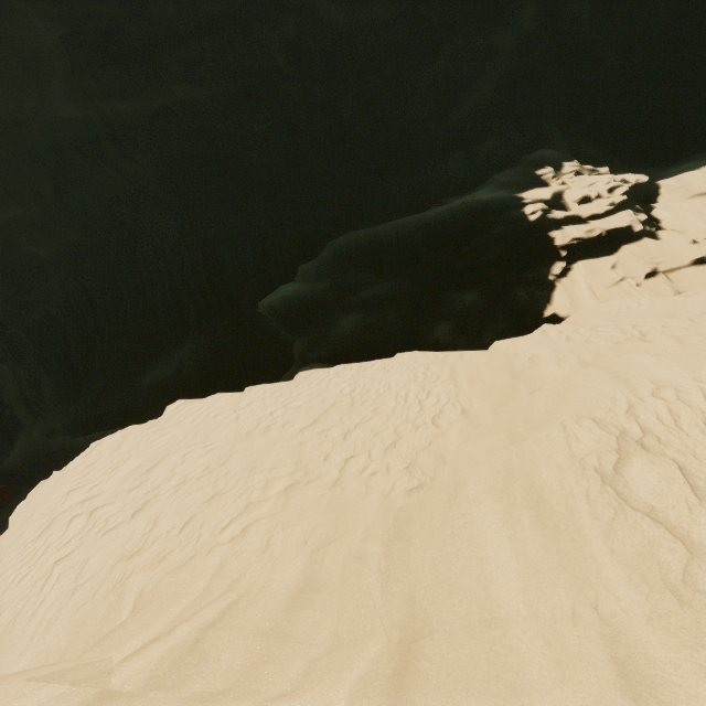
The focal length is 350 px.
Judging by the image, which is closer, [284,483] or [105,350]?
[284,483]

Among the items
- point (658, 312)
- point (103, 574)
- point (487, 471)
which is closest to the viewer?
point (487, 471)

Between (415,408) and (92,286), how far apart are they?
23991 mm

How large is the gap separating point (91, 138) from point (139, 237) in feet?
19.0

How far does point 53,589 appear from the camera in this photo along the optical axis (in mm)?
5523

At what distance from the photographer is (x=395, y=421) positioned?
27.2 ft

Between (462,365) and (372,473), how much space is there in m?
4.73

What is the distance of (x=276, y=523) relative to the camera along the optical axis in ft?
18.5

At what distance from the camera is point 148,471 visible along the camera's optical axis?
27.0 ft

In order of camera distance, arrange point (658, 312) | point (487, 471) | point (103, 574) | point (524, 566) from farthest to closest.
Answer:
point (658, 312) > point (103, 574) > point (487, 471) > point (524, 566)

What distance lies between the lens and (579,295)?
46.2 ft

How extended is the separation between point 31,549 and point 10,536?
3.53 feet

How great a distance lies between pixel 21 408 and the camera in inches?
1003

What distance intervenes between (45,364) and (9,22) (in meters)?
18.4

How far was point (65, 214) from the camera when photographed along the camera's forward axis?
20.9m

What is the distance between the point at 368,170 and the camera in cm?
2152

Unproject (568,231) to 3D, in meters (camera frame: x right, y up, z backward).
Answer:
(9.30, 5.26, -15.23)

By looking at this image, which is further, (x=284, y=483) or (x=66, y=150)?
(x=66, y=150)

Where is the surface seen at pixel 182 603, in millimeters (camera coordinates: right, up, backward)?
(-2067, -3044, -4281)

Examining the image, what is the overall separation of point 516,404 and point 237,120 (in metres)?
22.2

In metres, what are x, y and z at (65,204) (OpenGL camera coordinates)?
(-16.59, 8.56, -20.38)

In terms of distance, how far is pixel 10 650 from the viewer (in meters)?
4.94

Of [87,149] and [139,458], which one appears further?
[87,149]
